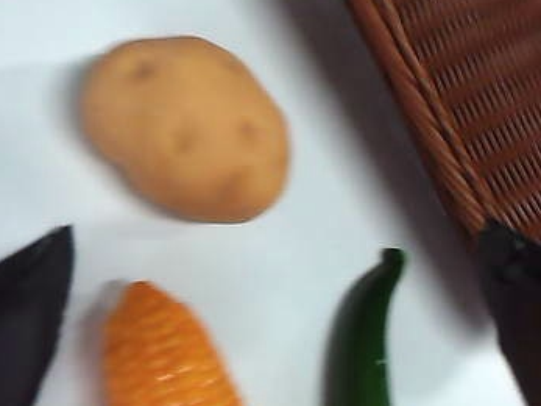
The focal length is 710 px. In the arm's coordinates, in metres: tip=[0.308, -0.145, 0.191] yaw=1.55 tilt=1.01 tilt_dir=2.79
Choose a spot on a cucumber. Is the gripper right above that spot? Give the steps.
Cucumber: pixel (364, 386)
Where the gripper would land: (63, 404)
Offset right in the picture ≈ 0.110 m
Offset up in the picture ≈ 0.009 m
Picture right, in the arm's axes = (cos(yaw), sin(yaw)) = (cos(1.55), sin(1.55)) = (0.021, 1.000)
Picture up, in the arm's axes = (-sin(yaw), cos(yaw)) = (-1.000, 0.021)
Move = offset right × picture right + offset up × picture up = 0.110 × (0.021, 1.000) + 0.009 × (-1.000, 0.021) = (-0.007, 0.110) m
New position = tip + move = (0.308, -0.145) + (-0.007, 0.110) = (0.301, -0.035) m
Distance to move = √((-0.007)² + 0.110²) = 0.110 m
Lined up (within 0.02 m)? 0.110 ≥ 0.02, so no
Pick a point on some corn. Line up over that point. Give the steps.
Corn: pixel (176, 392)
Where the gripper would land: (63, 404)
Offset right in the picture ≈ 0.024 m
Offset up in the picture ≈ -0.004 m
Picture right, in the arm's axes = (cos(yaw), sin(yaw)) = (cos(1.55), sin(1.55)) = (0.021, 1.000)
Picture up, in the arm's axes = (-sin(yaw), cos(yaw)) = (-1.000, 0.021)
Move = offset right × picture right + offset up × picture up = 0.024 × (0.021, 1.000) + (-0.004) × (-1.000, 0.021) = (0.005, 0.024) m
New position = tip + move = (0.308, -0.145) + (0.005, 0.024) = (0.313, -0.121) m
Distance to move = √(0.005² + 0.024²) = 0.025 m
Lined up before the move (within 0.02 m)? 0.025 ≥ 0.02, so no
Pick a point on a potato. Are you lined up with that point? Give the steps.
Potato: pixel (186, 128)
Where the gripper would land: (63, 404)
Offset right in the picture ≈ 0.016 m
Offset up in the picture ≈ 0.086 m
Picture right, in the arm's axes = (cos(yaw), sin(yaw)) = (cos(1.55), sin(1.55)) = (0.021, 1.000)
Picture up, in the arm's axes = (-sin(yaw), cos(yaw)) = (-1.000, 0.021)
Move = offset right × picture right + offset up × picture up = 0.016 × (0.021, 1.000) + 0.086 × (-1.000, 0.021) = (-0.086, 0.018) m
New position = tip + move = (0.308, -0.145) + (-0.086, 0.018) = (0.222, -0.127) m
Distance to move = √((-0.086)² + 0.018²) = 0.088 m
Lined up (within 0.02 m)? 0.088 ≥ 0.02, so no
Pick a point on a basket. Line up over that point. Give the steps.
Basket: pixel (532, 27)
Where the gripper would land: (63, 404)
Offset right in the picture ≈ 0.227 m
Offset up in the picture ≈ 0.216 m
Picture right, in the arm's axes = (cos(yaw), sin(yaw)) = (cos(1.55), sin(1.55)) = (0.021, 1.000)
Picture up, in the arm's axes = (-sin(yaw), cos(yaw)) = (-1.000, 0.021)
Move = offset right × picture right + offset up × picture up = 0.227 × (0.021, 1.000) + 0.216 × (-1.000, 0.021) = (-0.211, 0.232) m
New position = tip + move = (0.308, -0.145) + (-0.211, 0.232) = (0.097, 0.087) m
Distance to move = √((-0.211)² + 0.232²) = 0.314 m
Lined up before the move (within 0.02 m)? 0.314 ≥ 0.02, so no
